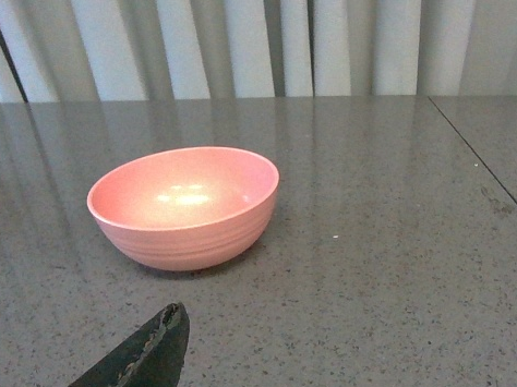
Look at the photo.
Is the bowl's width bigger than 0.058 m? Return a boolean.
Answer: true
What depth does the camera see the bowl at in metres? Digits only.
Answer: 0.376
